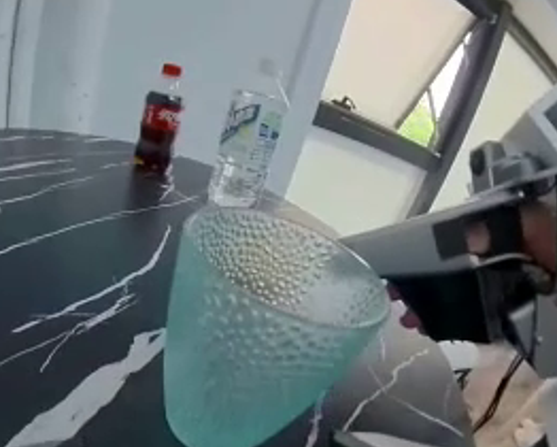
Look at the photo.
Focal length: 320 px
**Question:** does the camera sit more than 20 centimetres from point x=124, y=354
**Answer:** no

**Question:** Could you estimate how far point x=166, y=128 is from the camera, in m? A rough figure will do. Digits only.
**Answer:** 0.47

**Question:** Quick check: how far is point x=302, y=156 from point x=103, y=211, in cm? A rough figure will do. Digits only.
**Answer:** 115

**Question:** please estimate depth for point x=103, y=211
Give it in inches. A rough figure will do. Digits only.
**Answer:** 12

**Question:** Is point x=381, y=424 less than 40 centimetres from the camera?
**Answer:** yes

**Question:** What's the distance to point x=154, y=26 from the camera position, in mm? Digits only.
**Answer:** 723

